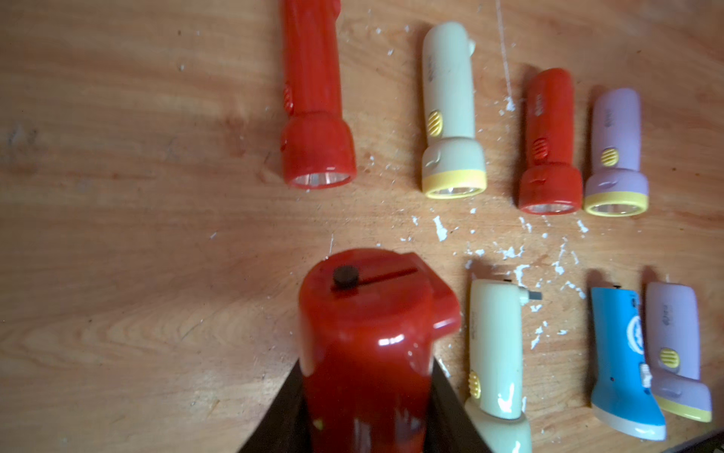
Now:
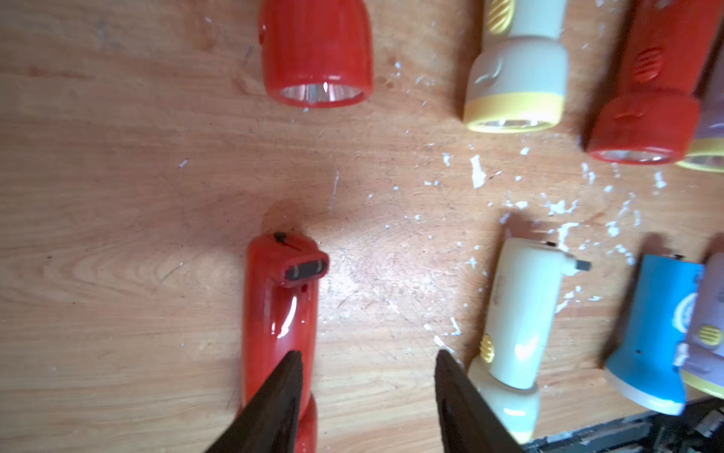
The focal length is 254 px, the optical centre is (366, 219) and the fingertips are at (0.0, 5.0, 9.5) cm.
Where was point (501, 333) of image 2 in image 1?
[483, 366]
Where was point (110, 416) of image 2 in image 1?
out of view
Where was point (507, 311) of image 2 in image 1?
[483, 344]
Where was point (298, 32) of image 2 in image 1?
[307, 144]
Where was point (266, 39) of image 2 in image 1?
[286, 149]
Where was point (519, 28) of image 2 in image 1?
[447, 133]
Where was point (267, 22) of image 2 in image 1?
[287, 138]
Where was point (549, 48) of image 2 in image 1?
[469, 143]
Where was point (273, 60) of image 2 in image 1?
[290, 161]
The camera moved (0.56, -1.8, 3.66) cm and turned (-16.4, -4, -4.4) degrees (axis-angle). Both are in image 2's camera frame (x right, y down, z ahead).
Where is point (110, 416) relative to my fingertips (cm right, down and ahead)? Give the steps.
In image 1: out of view, so can't triangulate
Depth ≈ 13.7 cm
Right of the camera ≈ -13.9 cm
Down from the camera ≈ 10.0 cm
Offset = (right, down, depth) - fingertips = (-13.9, 10.0, 13.7) - (0.0, 5.0, 9.5) = (-13.9, 5.0, 4.2) cm
Would the fingertips close on that exact spot? no
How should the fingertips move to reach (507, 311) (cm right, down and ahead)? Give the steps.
In image 1: (483, 344)
Lens distortion: small, but non-square pixels can throw off triangulation
Depth ≈ 16.5 cm
Right of the camera ≈ 9.2 cm
Down from the camera ≈ 5.7 cm
Offset = (right, down, depth) - fingertips = (9.2, 5.7, 16.5) - (0.0, 5.0, 9.5) = (9.2, 0.7, 7.0) cm
Would the fingertips close on that exact spot? no
